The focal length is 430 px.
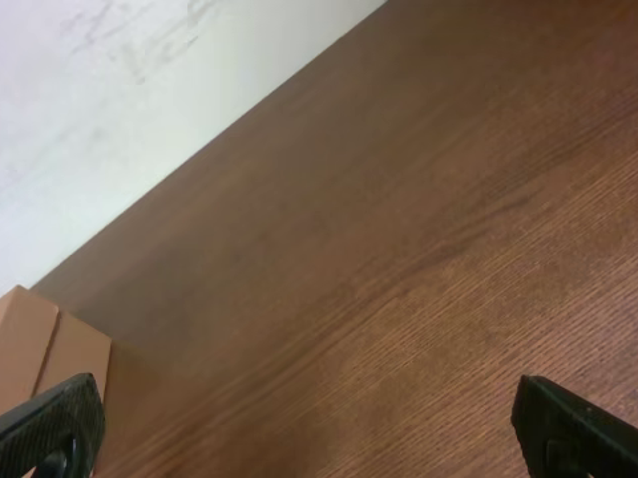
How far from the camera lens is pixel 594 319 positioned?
21.1cm

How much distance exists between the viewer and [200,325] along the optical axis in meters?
0.363

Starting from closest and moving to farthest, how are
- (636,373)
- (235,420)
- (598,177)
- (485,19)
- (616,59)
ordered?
(636,373)
(598,177)
(235,420)
(616,59)
(485,19)

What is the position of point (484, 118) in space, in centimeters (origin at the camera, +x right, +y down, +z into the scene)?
(13.1, -9.5, 34.2)

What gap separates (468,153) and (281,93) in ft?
1.087

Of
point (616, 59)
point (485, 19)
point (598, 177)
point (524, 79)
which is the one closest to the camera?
point (598, 177)

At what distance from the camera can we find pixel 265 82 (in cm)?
59.4

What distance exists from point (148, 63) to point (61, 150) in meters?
0.158

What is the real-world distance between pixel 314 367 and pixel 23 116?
1.568 ft

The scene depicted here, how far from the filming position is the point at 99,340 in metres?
0.402

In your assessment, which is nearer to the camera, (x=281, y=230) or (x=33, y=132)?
(x=281, y=230)

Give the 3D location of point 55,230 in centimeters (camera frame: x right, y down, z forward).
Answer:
(-36.9, -1.2, 59.2)

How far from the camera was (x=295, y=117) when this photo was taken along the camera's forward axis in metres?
0.512

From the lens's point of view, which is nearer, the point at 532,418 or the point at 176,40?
the point at 532,418

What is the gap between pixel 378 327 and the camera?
0.272 meters

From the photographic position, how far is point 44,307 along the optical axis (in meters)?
0.361

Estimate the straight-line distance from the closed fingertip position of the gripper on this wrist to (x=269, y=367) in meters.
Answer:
0.211

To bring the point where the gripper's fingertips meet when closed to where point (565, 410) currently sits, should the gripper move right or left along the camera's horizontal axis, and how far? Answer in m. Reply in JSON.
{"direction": "right", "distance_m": 0.046}

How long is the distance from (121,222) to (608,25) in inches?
22.73

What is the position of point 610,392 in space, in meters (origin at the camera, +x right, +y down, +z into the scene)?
(0.128, 0.067, 0.190)

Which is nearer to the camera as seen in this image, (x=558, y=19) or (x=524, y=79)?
(x=524, y=79)

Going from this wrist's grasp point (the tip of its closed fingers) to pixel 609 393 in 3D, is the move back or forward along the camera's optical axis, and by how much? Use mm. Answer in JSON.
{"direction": "forward", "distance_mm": 95}

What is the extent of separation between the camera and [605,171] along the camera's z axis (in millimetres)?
258

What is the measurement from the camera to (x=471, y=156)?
324 millimetres

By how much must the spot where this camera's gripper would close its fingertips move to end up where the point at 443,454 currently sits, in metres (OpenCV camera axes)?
(0.062, 0.070, 0.113)

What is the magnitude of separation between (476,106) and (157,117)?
0.405m

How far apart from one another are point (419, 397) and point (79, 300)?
0.441 meters
